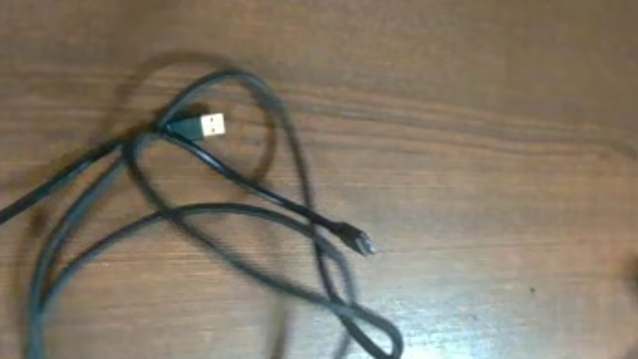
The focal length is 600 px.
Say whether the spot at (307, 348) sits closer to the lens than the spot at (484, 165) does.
yes
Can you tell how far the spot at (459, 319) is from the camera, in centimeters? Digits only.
43.4
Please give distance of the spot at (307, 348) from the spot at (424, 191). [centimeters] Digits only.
13.6
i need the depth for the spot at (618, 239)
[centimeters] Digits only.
51.2
